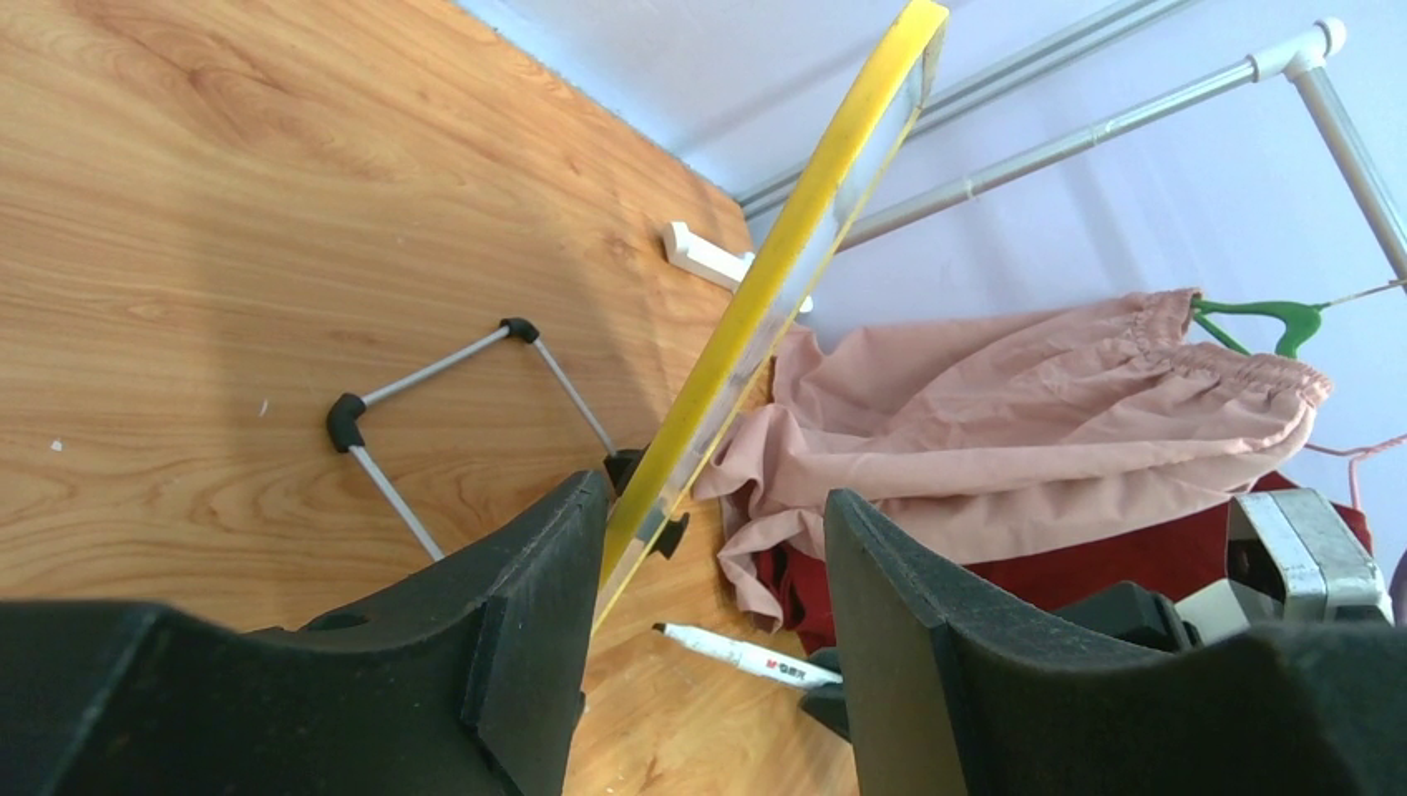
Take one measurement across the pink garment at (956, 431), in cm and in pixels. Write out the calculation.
Physical span ≈ 42.6 cm
Edge pixels: (696, 495), (1273, 354)
Apparent span = √((1273 - 696)² + (495 - 354)²) = 594 px
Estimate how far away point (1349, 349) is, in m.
0.69
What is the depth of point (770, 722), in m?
0.52
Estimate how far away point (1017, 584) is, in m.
0.62
